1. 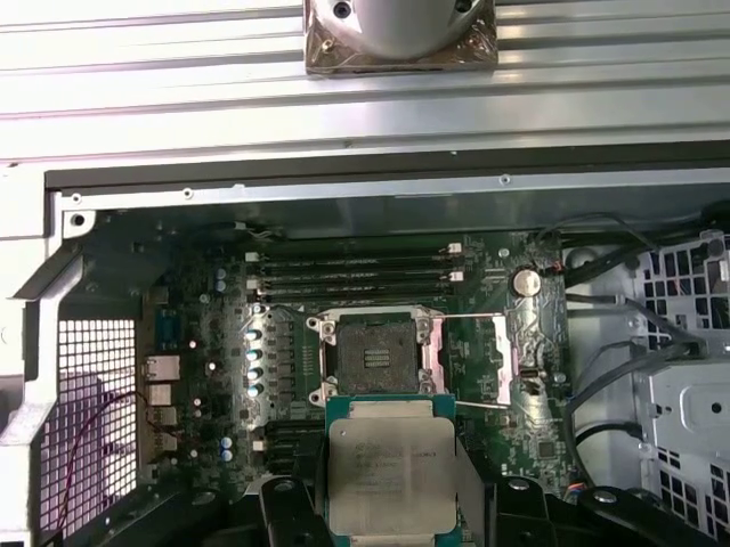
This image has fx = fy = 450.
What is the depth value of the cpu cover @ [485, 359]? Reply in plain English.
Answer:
Seen from the camera, the cpu cover @ [485, 359] lies at a depth of 33cm.
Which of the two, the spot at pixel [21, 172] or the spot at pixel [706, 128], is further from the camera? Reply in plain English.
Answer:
Of the spot at pixel [21, 172] and the spot at pixel [706, 128], the more remote from the camera is the spot at pixel [706, 128].
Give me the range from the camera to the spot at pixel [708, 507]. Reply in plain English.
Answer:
Measured from the camera, the spot at pixel [708, 507] is 28cm away.
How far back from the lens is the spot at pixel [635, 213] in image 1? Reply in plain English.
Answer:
The spot at pixel [635, 213] in image 1 is at a depth of 30cm.
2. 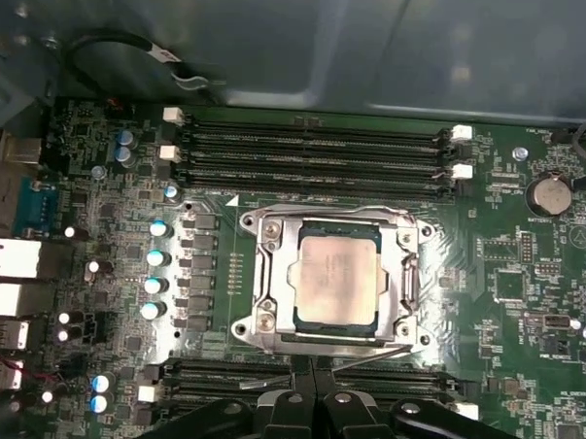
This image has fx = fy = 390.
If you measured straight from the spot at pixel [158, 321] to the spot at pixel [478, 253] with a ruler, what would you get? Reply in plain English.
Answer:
Measured point to point, the spot at pixel [158, 321] and the spot at pixel [478, 253] are 17cm apart.
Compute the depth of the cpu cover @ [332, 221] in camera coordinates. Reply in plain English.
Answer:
In camera coordinates, the cpu cover @ [332, 221] has a depth of 20cm.
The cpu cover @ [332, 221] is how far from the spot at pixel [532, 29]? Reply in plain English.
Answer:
The estimated distance from the cpu cover @ [332, 221] to the spot at pixel [532, 29] is 11cm.
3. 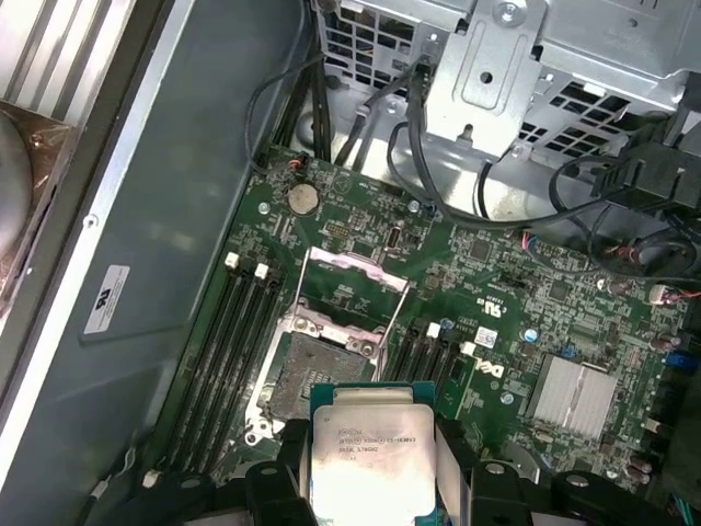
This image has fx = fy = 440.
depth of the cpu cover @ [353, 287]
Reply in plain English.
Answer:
Along the camera's viewing axis, the cpu cover @ [353, 287] is 29cm out.
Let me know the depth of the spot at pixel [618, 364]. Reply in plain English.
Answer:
The distance between the lens and the spot at pixel [618, 364] is 28cm.
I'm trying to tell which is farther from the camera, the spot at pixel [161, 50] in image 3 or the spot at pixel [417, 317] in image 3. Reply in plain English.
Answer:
Comparing the spot at pixel [161, 50] in image 3 with the spot at pixel [417, 317] in image 3, the object at greater depth is the spot at pixel [417, 317] in image 3.
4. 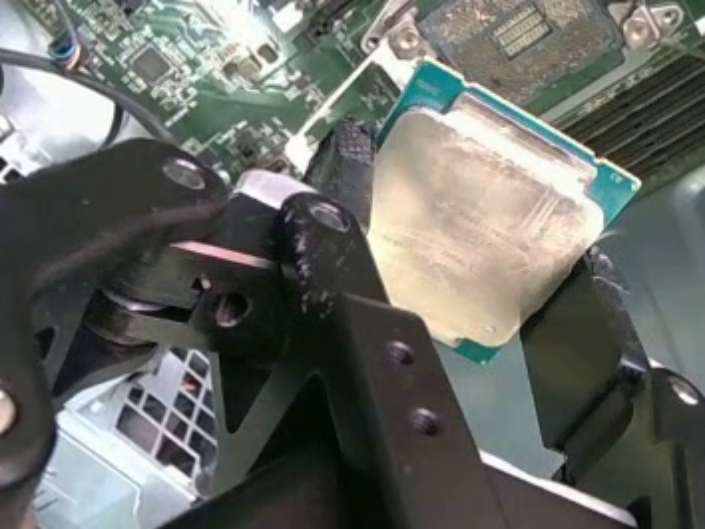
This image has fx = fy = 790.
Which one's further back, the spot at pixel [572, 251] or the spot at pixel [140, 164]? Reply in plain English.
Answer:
Checking the spot at pixel [572, 251] against the spot at pixel [140, 164], the farther from the camera turns out to be the spot at pixel [572, 251].
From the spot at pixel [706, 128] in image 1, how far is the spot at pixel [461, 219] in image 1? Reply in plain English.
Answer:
The vector from the spot at pixel [706, 128] in image 1 to the spot at pixel [461, 219] in image 1 has a length of 23cm.
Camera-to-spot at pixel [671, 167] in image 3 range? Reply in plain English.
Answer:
The spot at pixel [671, 167] in image 3 appears at a camera distance of 22cm.
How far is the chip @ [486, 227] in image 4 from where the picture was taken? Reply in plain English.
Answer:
The chip @ [486, 227] in image 4 lies at roughly 14cm from the camera.
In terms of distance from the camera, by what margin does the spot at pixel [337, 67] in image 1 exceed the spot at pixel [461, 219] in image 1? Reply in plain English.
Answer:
Depth-wise, the spot at pixel [337, 67] in image 1 exceeds the spot at pixel [461, 219] in image 1 by 7cm.
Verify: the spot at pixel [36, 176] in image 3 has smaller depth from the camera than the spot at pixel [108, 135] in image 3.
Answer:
No
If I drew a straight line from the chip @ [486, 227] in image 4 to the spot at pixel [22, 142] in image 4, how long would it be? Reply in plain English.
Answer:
The vector from the chip @ [486, 227] in image 4 to the spot at pixel [22, 142] in image 4 has a length of 27cm.
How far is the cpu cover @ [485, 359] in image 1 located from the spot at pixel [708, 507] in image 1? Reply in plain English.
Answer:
Between the cpu cover @ [485, 359] in image 1 and the spot at pixel [708, 507] in image 1, the distance is 16cm.
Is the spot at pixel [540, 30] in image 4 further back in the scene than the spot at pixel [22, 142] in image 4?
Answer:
No
